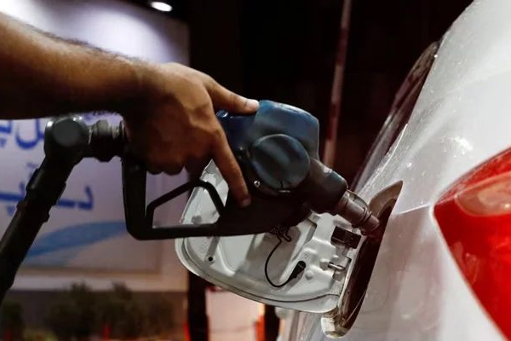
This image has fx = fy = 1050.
Q: Along its longest axis, how long is the open fuel flap at (x=271, y=256)? Report lengths in centimetres. Return JSON.
A: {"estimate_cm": 17.0}
Q: If I'm looking through this camera, how far away is the open fuel flap at (x=271, y=256)? Report lengths in centimetres. Return JSON.
A: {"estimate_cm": 102.0}
